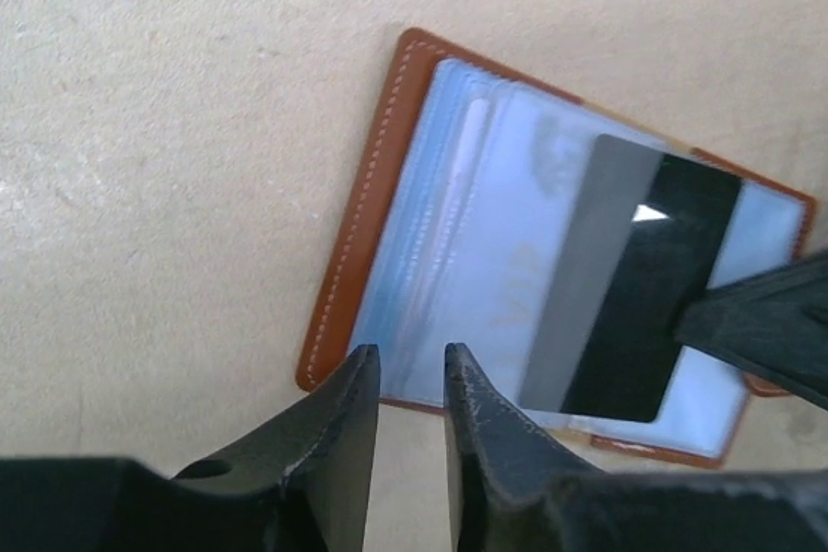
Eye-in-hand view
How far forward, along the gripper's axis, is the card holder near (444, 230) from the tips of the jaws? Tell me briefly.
Estimated 3.2 centimeters.

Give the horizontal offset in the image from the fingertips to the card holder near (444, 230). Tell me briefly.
It comes to 0.9 centimeters right.

